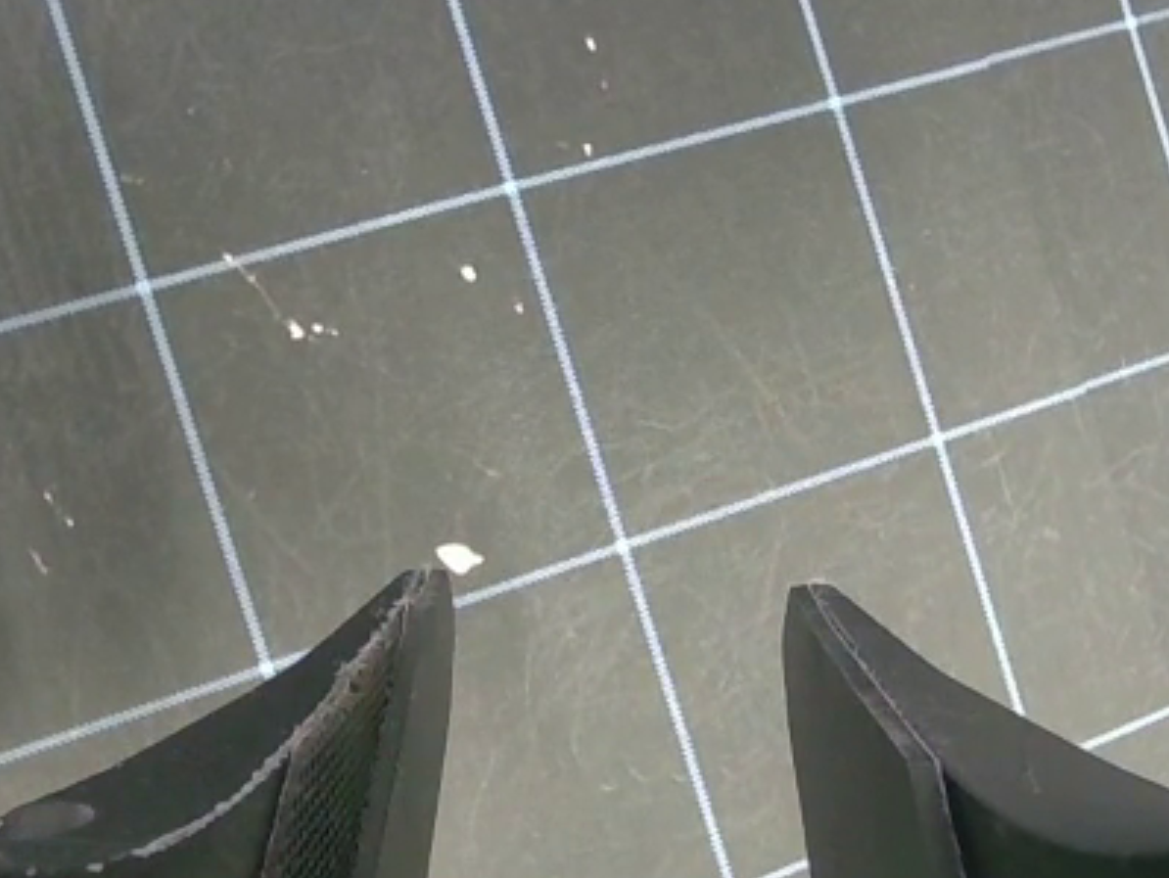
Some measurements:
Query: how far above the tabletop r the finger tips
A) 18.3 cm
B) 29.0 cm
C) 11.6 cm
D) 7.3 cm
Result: A)
